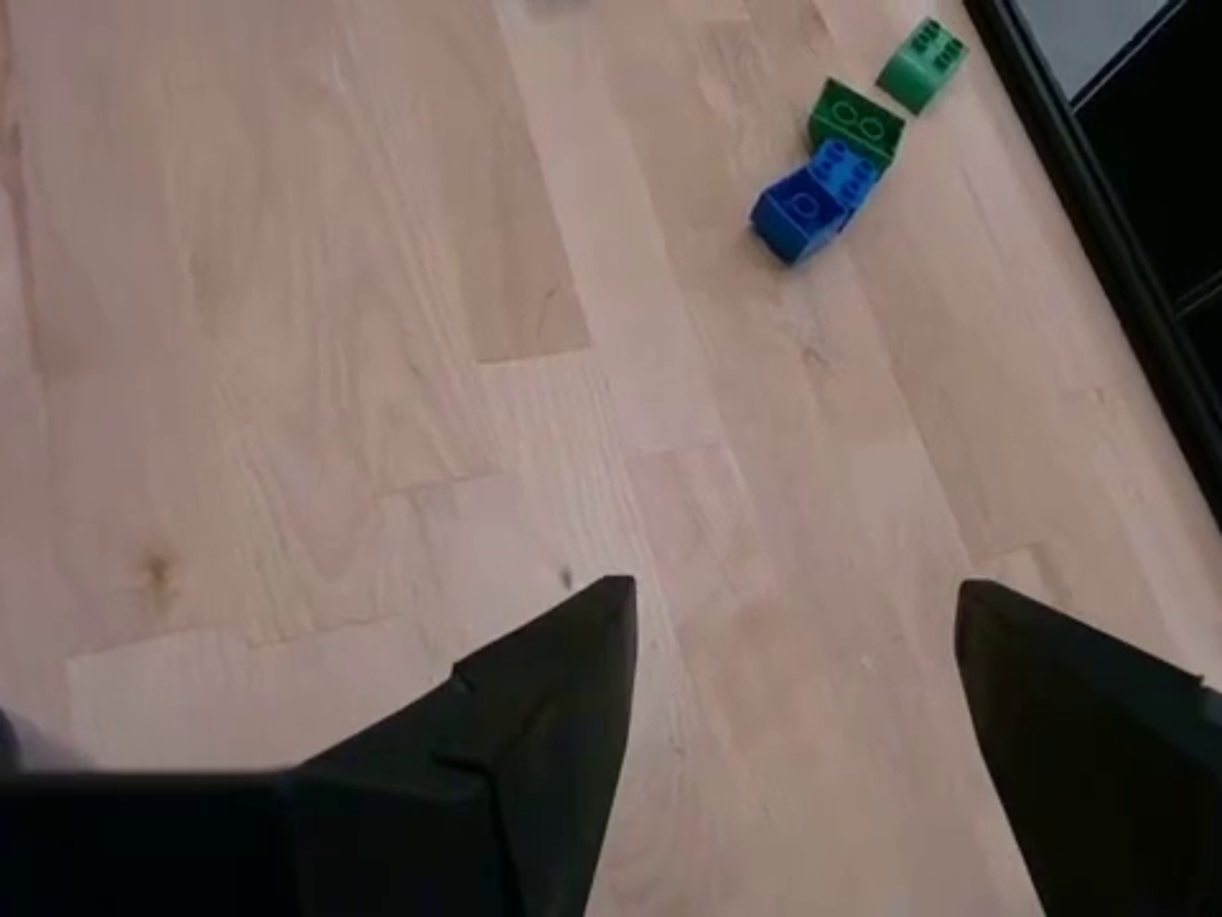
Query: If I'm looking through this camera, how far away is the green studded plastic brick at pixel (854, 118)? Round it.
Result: The depth is 42 cm.
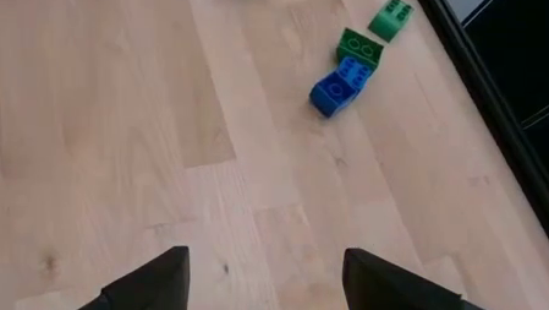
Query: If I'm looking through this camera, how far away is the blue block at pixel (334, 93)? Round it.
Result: The depth is 38 cm.
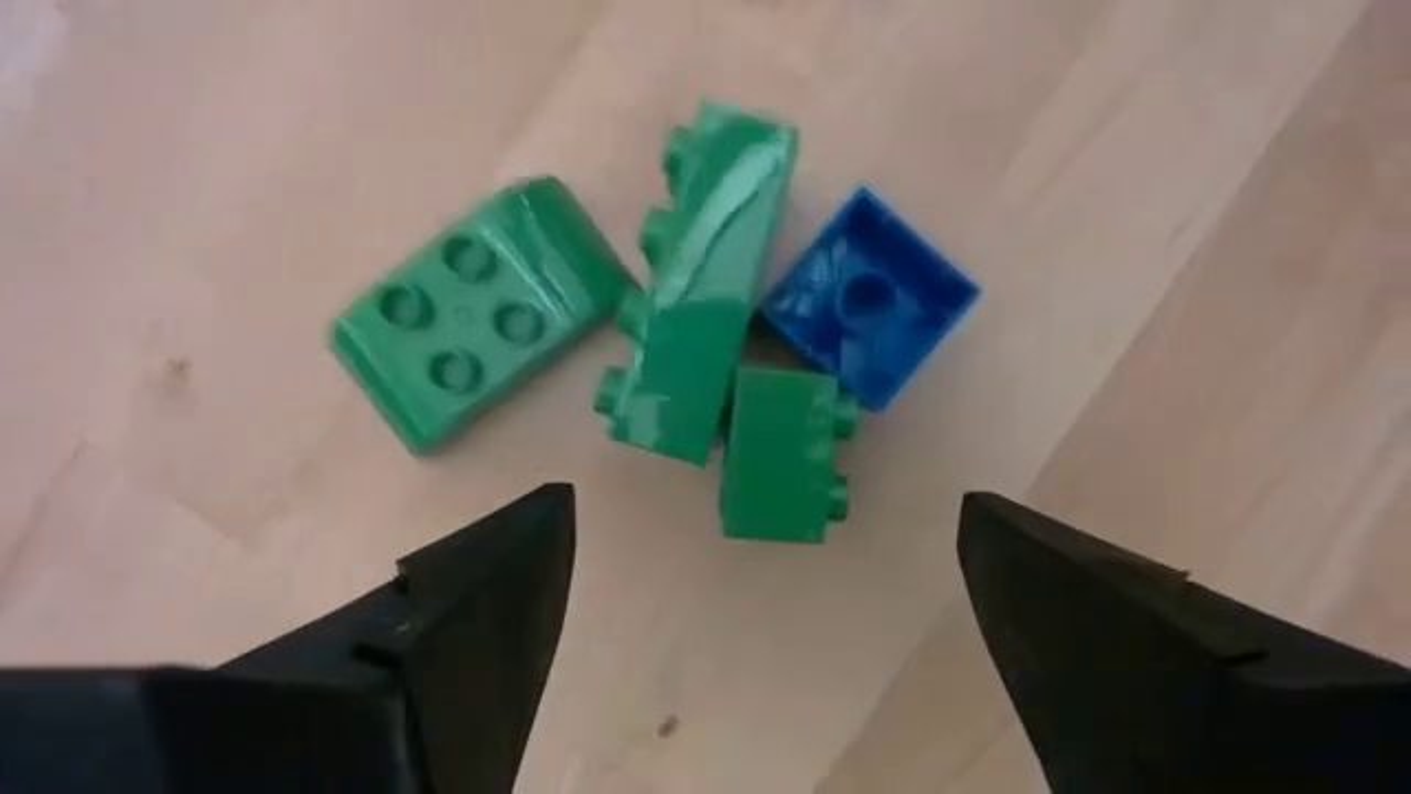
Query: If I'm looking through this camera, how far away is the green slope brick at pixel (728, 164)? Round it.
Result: The depth is 12 cm.
